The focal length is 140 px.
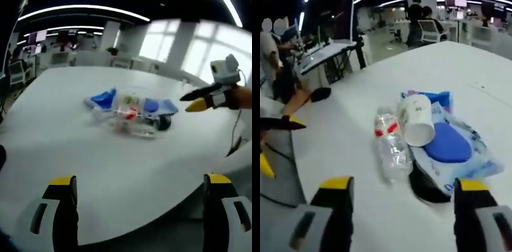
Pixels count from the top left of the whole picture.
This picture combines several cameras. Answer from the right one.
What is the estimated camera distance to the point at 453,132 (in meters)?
0.235

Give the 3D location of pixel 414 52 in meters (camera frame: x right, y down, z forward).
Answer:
(0.162, -0.438, 0.699)

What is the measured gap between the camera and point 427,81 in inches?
17.17

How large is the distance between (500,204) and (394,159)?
21.3 cm

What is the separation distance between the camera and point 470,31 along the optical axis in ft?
5.085

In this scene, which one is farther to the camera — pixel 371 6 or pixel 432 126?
pixel 371 6

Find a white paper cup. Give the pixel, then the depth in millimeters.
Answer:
[416, 119], 209 millimeters

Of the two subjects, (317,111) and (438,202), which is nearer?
(438,202)

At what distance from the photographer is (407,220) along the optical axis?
0.571 ft

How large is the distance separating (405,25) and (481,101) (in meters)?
4.233

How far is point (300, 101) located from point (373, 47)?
423.0 centimetres

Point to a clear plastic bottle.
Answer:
(391,148)

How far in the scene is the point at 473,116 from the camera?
0.948 feet

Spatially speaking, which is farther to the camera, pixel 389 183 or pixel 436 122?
pixel 436 122

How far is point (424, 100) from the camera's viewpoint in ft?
0.791

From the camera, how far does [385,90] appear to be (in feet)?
1.455

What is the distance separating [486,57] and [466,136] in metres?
0.707

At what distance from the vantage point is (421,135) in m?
0.218

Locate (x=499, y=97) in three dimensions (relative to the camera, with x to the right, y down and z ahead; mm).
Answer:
(366, -92, 315)
